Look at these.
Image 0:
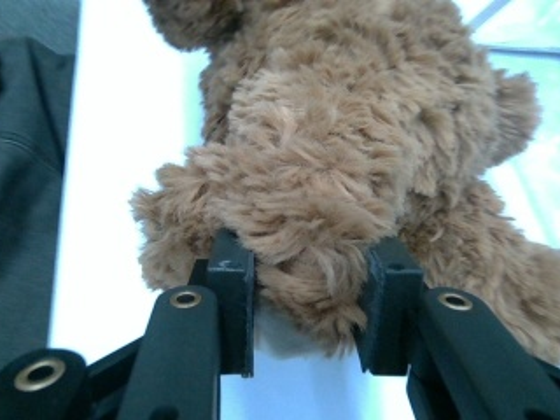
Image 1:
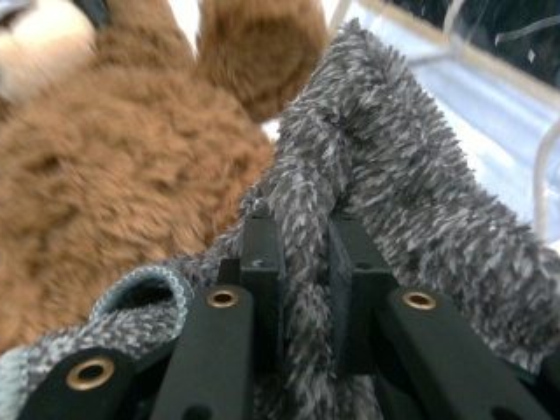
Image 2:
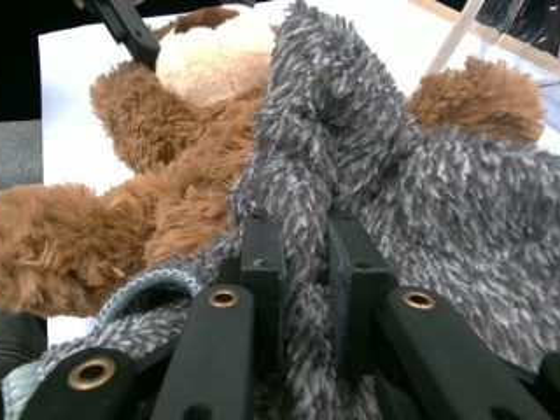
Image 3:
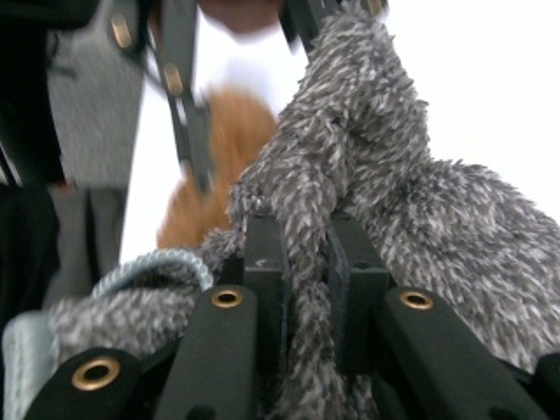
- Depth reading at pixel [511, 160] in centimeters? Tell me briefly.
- Around 29.6 cm.
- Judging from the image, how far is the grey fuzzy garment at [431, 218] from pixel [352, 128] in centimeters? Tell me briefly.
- Roughly 3.0 cm.
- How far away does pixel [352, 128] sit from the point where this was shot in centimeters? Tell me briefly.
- Maybe 9.6 cm.
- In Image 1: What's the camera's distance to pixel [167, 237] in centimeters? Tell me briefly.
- Its depth is about 12.3 cm.
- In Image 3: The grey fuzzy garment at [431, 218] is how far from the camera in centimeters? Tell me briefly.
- Looks like 9.7 cm.
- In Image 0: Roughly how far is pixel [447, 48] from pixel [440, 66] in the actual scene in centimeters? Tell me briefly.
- About 0.8 cm.
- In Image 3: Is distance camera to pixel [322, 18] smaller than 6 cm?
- No
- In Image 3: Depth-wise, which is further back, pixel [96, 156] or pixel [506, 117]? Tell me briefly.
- Pixel [96, 156] is further.
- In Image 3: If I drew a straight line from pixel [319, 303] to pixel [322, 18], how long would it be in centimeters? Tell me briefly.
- Looks like 9.4 cm.
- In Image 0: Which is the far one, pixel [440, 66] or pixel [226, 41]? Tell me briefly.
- It's pixel [226, 41].
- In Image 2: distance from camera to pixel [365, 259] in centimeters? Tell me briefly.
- I'd say 7.8 cm.
